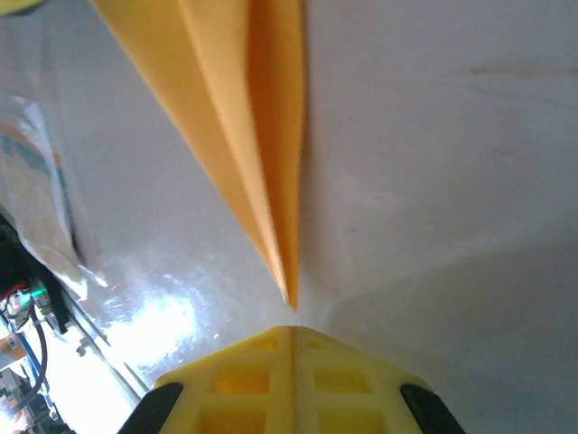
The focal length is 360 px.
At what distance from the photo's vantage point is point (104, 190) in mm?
163

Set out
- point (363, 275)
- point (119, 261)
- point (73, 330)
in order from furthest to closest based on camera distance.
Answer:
point (73, 330)
point (119, 261)
point (363, 275)

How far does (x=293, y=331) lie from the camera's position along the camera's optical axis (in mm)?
85

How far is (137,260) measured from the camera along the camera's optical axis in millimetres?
166

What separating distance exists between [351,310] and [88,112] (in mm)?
131

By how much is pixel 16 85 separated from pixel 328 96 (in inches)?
8.04

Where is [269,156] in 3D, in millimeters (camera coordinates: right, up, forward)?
(-4, 13, 78)

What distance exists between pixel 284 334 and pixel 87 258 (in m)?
0.184

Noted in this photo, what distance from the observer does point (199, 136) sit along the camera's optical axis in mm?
96

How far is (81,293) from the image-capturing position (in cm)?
24.4

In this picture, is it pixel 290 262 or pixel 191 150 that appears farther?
pixel 191 150

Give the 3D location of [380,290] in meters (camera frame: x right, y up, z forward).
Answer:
(0.020, -0.016, 0.077)

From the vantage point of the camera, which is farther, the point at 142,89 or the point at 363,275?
the point at 142,89

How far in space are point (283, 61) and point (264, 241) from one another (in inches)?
1.60

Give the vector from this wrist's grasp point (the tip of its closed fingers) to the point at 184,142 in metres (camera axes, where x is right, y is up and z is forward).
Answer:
(-0.032, 0.056, 0.013)

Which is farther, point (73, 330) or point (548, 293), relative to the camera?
point (73, 330)

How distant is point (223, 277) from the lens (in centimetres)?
11.9

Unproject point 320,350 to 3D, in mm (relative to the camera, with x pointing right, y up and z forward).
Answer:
(7, -29, 77)

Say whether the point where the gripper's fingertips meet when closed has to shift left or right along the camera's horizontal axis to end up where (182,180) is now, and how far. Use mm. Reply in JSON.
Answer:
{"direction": "left", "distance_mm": 35}

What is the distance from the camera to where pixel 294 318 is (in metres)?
0.101

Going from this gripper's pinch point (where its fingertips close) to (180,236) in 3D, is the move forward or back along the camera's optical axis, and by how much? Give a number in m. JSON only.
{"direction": "forward", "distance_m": 0.036}

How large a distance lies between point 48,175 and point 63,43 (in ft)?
0.315

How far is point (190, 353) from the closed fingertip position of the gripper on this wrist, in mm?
88

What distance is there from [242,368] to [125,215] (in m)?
0.111

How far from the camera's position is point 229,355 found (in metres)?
0.074

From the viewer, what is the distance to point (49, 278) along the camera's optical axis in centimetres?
31.7

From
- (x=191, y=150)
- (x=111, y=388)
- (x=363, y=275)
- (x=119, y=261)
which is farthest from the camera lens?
(x=111, y=388)
